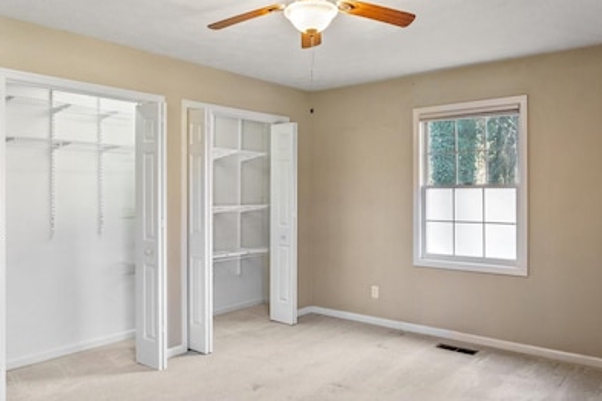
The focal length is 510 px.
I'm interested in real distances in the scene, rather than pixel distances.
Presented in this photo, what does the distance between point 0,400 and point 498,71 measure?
4.40 m

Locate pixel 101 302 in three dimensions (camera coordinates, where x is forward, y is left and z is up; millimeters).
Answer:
(4688, 1811, -928)

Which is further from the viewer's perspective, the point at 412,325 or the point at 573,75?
the point at 412,325

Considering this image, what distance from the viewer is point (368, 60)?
439 centimetres

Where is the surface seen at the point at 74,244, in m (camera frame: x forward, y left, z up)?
(4.51, 1.98, -0.38)

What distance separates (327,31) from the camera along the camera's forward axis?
364cm

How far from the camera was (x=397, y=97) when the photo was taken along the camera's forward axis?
5.07m

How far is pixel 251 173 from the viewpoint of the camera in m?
6.06

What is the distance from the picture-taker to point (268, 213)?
6.17 metres

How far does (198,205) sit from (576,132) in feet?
10.3

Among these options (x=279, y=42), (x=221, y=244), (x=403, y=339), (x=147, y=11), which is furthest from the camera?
(x=221, y=244)

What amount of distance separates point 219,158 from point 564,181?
3505 mm

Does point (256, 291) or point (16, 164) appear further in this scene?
point (256, 291)

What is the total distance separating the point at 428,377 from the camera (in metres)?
3.75

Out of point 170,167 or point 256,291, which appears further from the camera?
point 256,291

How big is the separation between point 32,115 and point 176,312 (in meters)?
2.00

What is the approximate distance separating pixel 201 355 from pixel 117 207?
1.63 metres

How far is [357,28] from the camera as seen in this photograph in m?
3.54

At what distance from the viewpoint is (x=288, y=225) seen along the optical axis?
5.24 meters

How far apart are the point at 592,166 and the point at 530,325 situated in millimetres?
1401

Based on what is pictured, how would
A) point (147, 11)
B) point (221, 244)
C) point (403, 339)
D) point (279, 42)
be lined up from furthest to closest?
point (221, 244)
point (403, 339)
point (279, 42)
point (147, 11)

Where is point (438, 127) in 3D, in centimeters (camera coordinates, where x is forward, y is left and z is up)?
(488, -133, 70)

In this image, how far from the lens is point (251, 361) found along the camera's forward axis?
4.11 m
